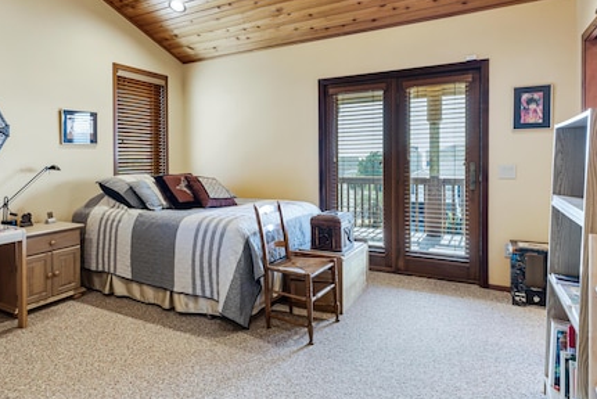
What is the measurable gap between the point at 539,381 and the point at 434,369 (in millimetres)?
526

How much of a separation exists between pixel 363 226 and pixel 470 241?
1.01m

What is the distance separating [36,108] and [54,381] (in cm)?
255

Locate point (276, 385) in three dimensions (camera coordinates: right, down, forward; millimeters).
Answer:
(-133, 1001, 2296)

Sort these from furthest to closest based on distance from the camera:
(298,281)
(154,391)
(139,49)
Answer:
(139,49) → (298,281) → (154,391)

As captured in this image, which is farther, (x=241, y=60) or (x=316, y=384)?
(x=241, y=60)

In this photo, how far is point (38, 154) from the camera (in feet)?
11.8

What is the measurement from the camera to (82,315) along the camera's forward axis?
10.4ft

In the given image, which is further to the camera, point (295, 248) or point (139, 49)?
point (139, 49)

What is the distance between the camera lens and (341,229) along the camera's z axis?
3.40 meters

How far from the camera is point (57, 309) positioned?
325 centimetres

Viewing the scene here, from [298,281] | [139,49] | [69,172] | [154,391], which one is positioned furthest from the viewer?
[139,49]

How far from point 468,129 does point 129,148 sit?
3.63 metres

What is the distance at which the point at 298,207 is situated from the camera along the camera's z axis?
12.9 feet

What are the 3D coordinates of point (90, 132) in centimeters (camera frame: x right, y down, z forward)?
(-220, -71, 406)

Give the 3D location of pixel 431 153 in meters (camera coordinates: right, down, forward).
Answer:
(1.28, -0.47, 4.19)

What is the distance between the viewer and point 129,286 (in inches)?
139

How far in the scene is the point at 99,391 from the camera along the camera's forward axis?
2.14m

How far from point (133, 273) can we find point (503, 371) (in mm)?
2721

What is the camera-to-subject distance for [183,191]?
13.1 feet

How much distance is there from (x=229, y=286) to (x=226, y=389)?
0.83 metres

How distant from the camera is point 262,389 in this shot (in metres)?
2.25

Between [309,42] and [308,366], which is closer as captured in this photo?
[308,366]
